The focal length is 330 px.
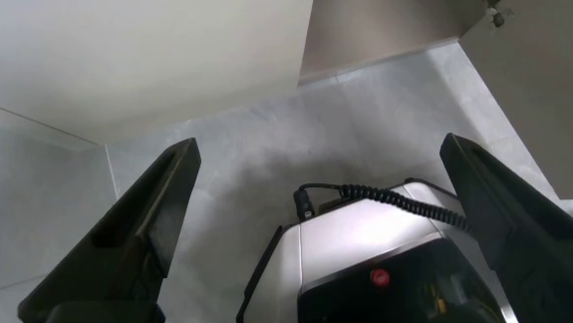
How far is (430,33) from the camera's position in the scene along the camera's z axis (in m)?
0.677

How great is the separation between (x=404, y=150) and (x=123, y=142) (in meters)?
0.634

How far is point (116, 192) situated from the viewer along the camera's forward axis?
2.274 ft

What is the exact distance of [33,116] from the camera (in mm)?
434

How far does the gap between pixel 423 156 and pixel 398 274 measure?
0.372 metres

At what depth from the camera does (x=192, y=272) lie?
0.686m

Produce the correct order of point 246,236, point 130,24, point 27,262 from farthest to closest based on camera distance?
1. point 246,236
2. point 27,262
3. point 130,24

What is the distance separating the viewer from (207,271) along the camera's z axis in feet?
2.258

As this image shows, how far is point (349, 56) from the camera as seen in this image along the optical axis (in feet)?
2.151

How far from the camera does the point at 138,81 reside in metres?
0.430

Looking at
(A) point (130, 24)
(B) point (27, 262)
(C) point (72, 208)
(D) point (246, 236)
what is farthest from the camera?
(D) point (246, 236)

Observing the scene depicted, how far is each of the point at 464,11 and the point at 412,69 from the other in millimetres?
171

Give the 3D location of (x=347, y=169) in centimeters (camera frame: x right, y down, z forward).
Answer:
(14.1, 1.9, 74.0)

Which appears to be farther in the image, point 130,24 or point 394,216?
point 394,216

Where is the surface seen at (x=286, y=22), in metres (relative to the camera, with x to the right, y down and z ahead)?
(0.001, -0.174, 0.405)

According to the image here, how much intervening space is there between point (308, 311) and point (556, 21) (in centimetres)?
59.2

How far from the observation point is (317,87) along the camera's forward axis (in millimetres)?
769

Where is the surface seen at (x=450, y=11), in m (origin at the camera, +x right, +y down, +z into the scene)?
(0.357, -0.325, 0.682)

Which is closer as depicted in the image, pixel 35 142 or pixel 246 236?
pixel 35 142

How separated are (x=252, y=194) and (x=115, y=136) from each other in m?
0.291

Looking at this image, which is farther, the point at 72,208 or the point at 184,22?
the point at 72,208

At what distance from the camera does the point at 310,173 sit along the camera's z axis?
0.733 metres

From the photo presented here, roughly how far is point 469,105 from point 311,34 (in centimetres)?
44.5
